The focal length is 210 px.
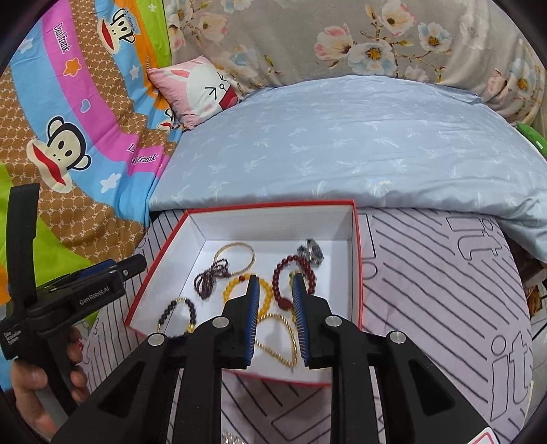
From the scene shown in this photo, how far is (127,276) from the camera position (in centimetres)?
15.5

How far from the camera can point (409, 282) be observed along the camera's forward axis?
197 mm

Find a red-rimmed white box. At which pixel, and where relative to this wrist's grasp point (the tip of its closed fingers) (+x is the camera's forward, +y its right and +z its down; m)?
[274, 219], offset (0.134, -0.002, -0.050)

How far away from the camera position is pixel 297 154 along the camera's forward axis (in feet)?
1.23

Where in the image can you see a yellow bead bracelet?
(232, 285)

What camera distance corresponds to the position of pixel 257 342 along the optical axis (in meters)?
0.20

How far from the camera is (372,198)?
270 mm

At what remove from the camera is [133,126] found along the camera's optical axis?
51.9 cm

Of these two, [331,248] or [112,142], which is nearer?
[331,248]

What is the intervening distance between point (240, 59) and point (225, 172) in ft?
2.60

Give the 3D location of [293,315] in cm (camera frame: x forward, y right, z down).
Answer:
(21.2, 2.0, 9.1)

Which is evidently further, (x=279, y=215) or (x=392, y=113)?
(x=392, y=113)

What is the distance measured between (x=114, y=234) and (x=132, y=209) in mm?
77

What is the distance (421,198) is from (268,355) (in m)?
0.28

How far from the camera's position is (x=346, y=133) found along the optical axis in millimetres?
401

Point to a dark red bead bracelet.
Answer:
(284, 265)

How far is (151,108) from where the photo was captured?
1.969 feet

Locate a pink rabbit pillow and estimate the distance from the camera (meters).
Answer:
(202, 89), 0.702 meters

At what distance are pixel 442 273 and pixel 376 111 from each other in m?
0.49

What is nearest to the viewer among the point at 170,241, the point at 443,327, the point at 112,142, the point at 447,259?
the point at 443,327

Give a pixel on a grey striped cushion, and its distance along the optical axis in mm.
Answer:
(438,273), 190 mm

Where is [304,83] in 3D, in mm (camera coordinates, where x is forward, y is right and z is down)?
(791, 134, -664)

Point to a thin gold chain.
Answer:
[277,336]
